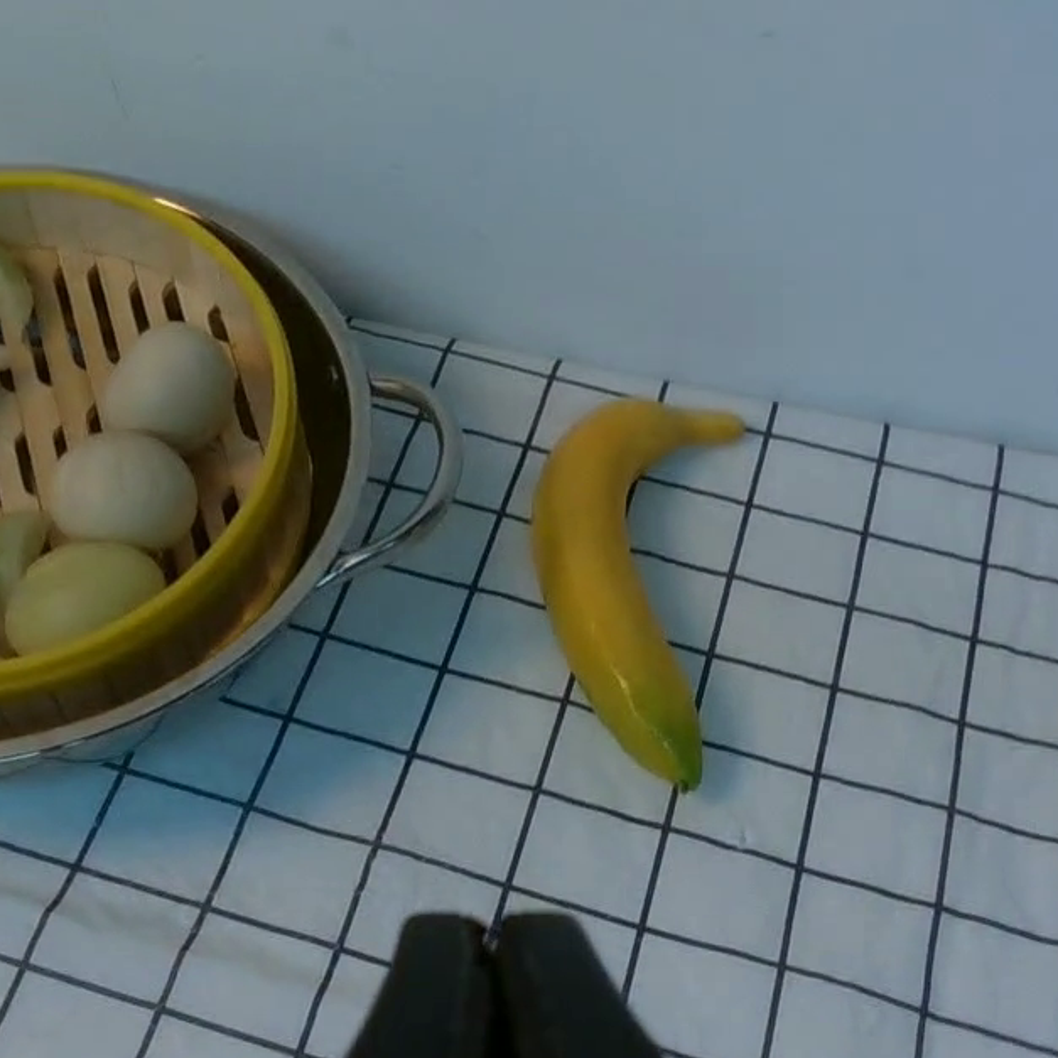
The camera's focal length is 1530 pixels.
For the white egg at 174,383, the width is 0.041 m.
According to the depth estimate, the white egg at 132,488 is 0.508 m from the camera.
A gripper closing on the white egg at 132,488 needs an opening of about 0.048 m.
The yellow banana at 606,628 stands 0.032 m high.
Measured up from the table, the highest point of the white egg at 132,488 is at 0.099 m.
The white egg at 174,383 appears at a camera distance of 0.531 m.
